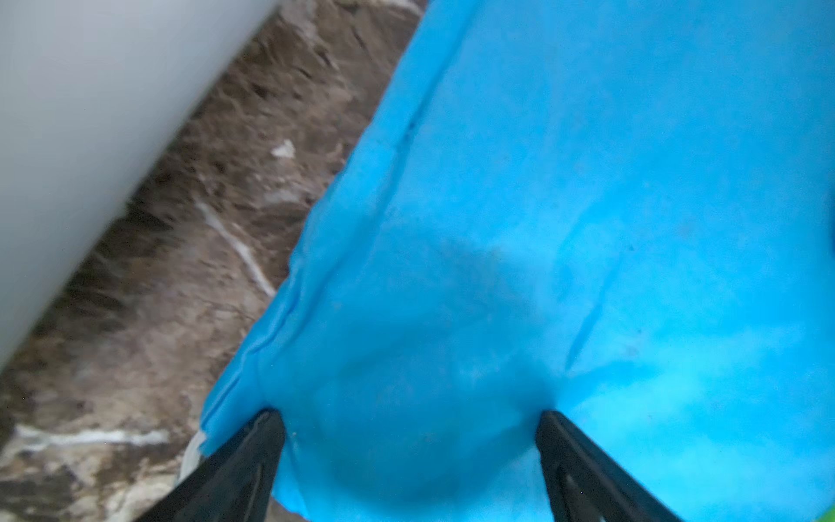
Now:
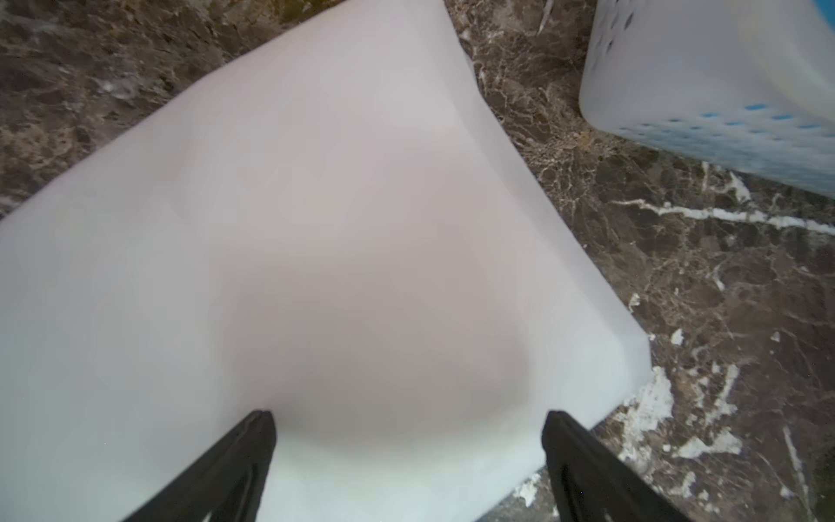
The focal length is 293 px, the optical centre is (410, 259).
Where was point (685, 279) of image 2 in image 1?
out of view
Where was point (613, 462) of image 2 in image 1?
on the gripper
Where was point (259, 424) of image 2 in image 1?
on the gripper
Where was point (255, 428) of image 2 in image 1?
on the gripper
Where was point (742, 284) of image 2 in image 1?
out of view
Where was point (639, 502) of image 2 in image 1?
on the gripper
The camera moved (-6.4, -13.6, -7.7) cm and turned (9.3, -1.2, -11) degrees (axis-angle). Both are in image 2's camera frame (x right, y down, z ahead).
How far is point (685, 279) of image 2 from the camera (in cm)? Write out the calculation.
In image 1: out of view, so can't triangulate
Depth by eye ≈ 17.9 cm
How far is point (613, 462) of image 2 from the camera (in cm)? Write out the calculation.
In image 1: it moves with the camera, so can't triangulate
Depth by eye ≈ 7.1 cm
